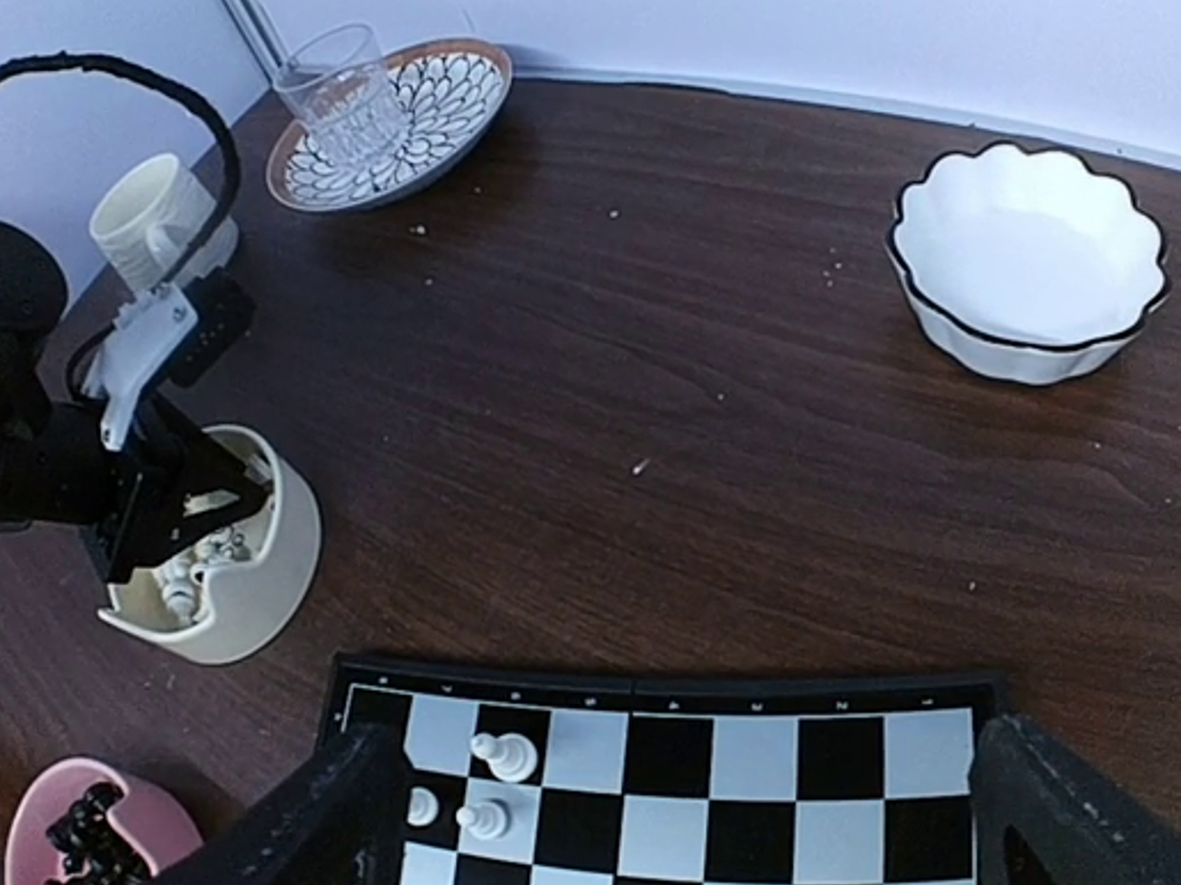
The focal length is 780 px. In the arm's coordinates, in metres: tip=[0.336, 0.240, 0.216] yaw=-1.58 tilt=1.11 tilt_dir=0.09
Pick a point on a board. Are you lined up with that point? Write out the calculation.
Board: pixel (679, 799)
Where the gripper would land if it went straight down: (795, 844)
Gap right in the image ≈ -0.041 m
Gap up in the image ≈ 0.020 m
Image right, in the arm's axes = (cos(yaw), sin(yaw)) = (cos(-1.58), sin(-1.58)) = (-0.009, -1.000)
Image up, in the arm's axes = (-sin(yaw), cos(yaw)) = (1.000, -0.009)
Move = gap right × image right + gap up × image up = -0.041 × (-0.009, -1.000) + 0.020 × (1.000, -0.009) = (0.020, 0.041) m
New position = tip + move = (0.336, 0.240) + (0.020, 0.041) = (0.356, 0.281) m
Distance to move = √(0.020² + 0.041²) = 0.046 m
Lined up (within 0.02 m)? 0.046 ≥ 0.02, so no
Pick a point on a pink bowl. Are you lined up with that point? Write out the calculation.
Pink bowl: pixel (154, 824)
Where the gripper would land if it went straight down: (795, 844)
Gap right in the image ≈ -0.279 m
Gap up in the image ≈ -0.018 m (as if seen from straight overhead; perspective puts the point's pixel above the landing spot)
Image right, in the arm's axes = (cos(yaw), sin(yaw)) = (cos(-1.58), sin(-1.58)) = (-0.009, -1.000)
Image up, in the arm's axes = (-sin(yaw), cos(yaw)) = (1.000, -0.009)
Move = gap right × image right + gap up × image up = -0.279 × (-0.009, -1.000) + (-0.018) × (1.000, -0.009) = (-0.015, 0.279) m
New position = tip + move = (0.336, 0.240) + (-0.015, 0.279) = (0.321, 0.519) m
Distance to move = √((-0.015)² + 0.279²) = 0.279 m
Lined up (within 0.02 m)? 0.279 ≥ 0.02, so no
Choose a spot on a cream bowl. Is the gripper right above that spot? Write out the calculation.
Cream bowl: pixel (1026, 255)
Where the gripper would land if it went straight down: (795, 844)
Gap right in the image ≈ 0.148 m
Gap up in the image ≈ 0.265 m
Image right, in the arm's axes = (cos(yaw), sin(yaw)) = (cos(-1.58), sin(-1.58)) = (-0.009, -1.000)
Image up, in the arm's axes = (-sin(yaw), cos(yaw)) = (1.000, -0.009)
Move = gap right × image right + gap up × image up = 0.148 × (-0.009, -1.000) + 0.265 × (1.000, -0.009) = (0.264, -0.150) m
New position = tip + move = (0.336, 0.240) + (0.264, -0.150) = (0.600, 0.090) m
Distance to move = √(0.264² + (-0.150)²) = 0.304 m
Lined up (within 0.02 m)? 0.304 ≥ 0.02, so no
